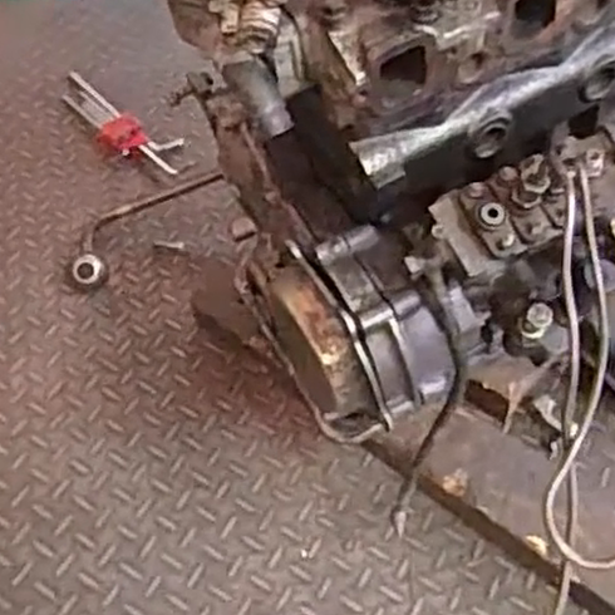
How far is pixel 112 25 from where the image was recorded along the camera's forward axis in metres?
1.368

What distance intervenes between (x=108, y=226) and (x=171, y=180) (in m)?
0.101

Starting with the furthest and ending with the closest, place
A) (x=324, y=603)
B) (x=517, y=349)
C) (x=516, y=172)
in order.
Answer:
(x=324, y=603), (x=517, y=349), (x=516, y=172)

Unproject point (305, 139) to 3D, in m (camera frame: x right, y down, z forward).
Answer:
(-0.002, -0.139, 0.728)

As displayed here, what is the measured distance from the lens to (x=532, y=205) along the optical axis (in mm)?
592

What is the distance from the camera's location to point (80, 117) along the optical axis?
1237 millimetres

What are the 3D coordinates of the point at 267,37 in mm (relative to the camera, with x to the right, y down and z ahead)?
(-26, -174, 564)

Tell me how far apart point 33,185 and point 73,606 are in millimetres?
549

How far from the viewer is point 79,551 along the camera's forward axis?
2.873 feet

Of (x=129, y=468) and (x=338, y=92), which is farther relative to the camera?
(x=129, y=468)

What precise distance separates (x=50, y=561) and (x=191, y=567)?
13.1 cm

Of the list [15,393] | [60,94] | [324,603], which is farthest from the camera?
[60,94]

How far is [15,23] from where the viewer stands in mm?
1378

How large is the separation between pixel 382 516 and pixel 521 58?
1.545 feet

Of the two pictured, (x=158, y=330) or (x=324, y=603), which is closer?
(x=324, y=603)

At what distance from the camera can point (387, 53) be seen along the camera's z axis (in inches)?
22.61

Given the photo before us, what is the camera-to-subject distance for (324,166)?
73.5cm

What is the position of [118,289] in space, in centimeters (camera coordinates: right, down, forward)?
(-22.2, -2.3, 106.7)

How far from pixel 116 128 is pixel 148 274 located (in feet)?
0.824

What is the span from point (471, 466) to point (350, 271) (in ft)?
1.126

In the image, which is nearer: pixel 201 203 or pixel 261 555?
pixel 261 555

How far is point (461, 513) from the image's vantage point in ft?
2.905

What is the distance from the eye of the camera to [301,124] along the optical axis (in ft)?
2.330
